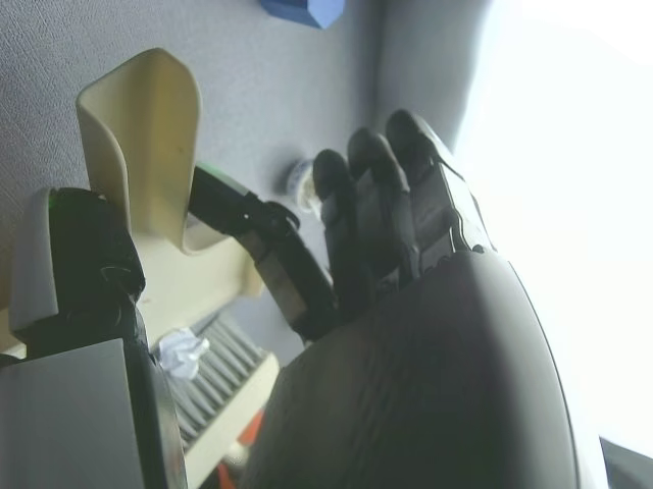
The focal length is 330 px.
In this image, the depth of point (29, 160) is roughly 12.1 centimeters.
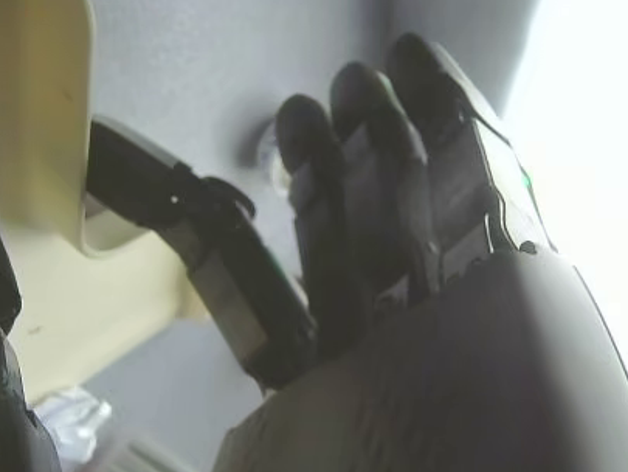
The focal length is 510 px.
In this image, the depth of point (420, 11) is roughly 31.9 centimeters.
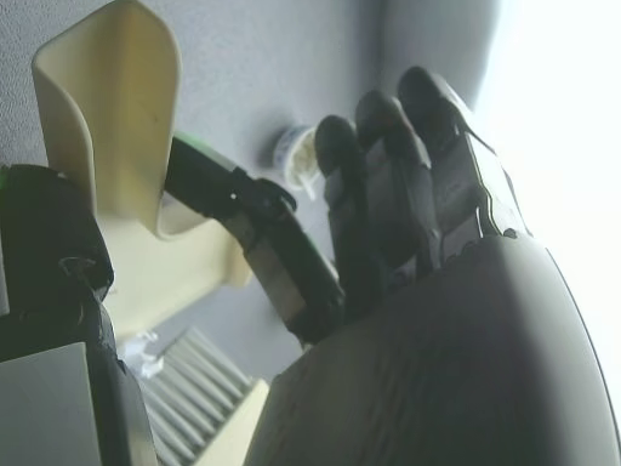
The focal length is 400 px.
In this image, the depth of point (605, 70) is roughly 24.7 centimeters.
